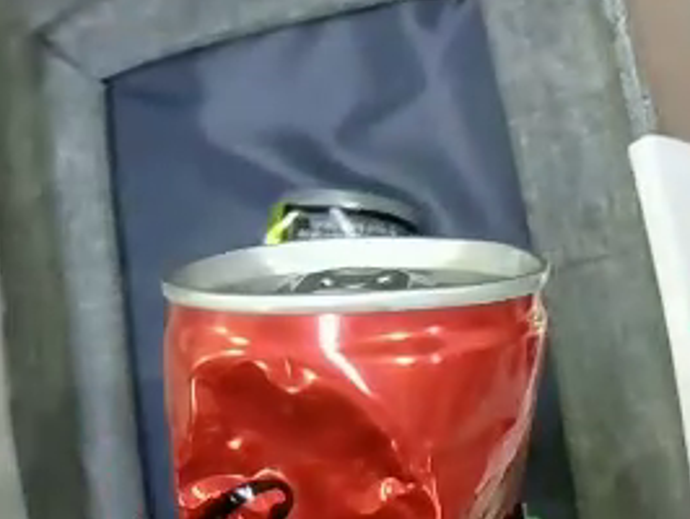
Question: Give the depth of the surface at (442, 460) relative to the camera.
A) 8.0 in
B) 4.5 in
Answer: B)

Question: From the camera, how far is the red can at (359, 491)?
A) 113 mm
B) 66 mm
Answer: A)

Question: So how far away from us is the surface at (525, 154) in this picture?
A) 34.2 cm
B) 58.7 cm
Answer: A)

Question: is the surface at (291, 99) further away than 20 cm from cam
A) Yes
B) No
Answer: A)

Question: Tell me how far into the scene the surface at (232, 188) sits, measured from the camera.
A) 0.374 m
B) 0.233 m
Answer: A)

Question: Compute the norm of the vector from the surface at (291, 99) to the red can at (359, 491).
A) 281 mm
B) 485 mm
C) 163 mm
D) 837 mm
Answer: A)

